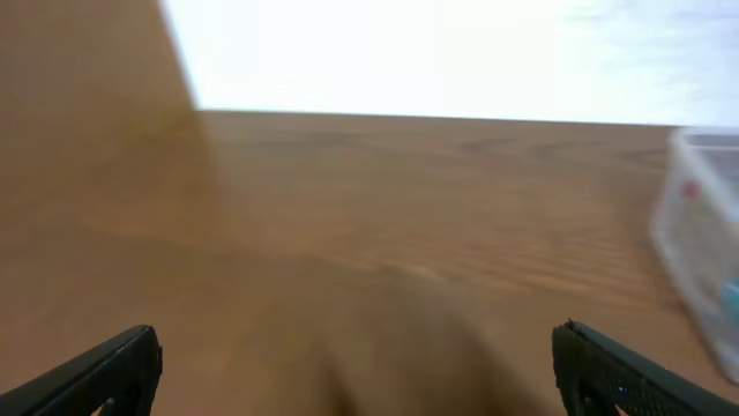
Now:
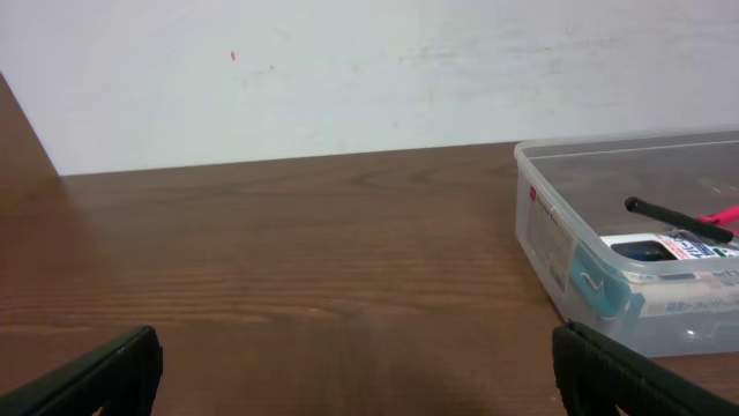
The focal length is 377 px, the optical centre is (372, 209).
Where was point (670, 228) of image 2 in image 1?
out of view
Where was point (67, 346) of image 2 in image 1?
[208, 259]
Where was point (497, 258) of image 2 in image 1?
[623, 251]
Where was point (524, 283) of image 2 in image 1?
[654, 284]
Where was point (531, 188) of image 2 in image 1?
[689, 183]
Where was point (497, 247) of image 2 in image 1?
[624, 240]
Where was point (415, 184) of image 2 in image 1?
[534, 158]
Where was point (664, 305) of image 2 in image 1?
out of view
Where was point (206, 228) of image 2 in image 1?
[321, 174]
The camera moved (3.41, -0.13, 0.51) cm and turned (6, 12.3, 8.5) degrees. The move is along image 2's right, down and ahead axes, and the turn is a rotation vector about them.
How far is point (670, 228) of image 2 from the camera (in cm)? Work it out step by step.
In image 1: out of view, so can't triangulate
Depth ~ 38.4 cm
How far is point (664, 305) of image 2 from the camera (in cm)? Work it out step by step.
In image 1: out of view, so can't triangulate
Depth ~ 23.0 cm
